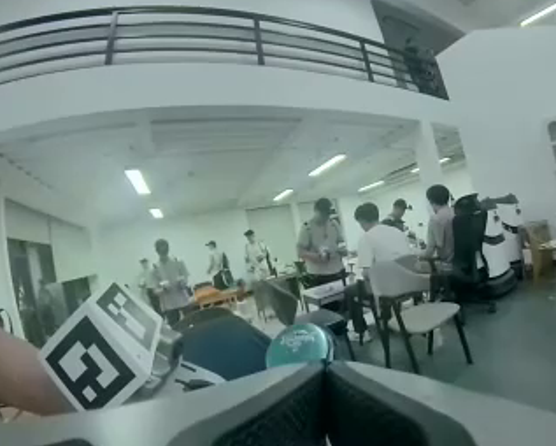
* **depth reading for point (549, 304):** 1.72 metres
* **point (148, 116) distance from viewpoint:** 2.48 metres
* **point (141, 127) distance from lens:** 2.69 metres
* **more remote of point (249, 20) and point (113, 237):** point (113, 237)
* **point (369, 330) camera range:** 2.54 metres
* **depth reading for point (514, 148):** 2.83 metres
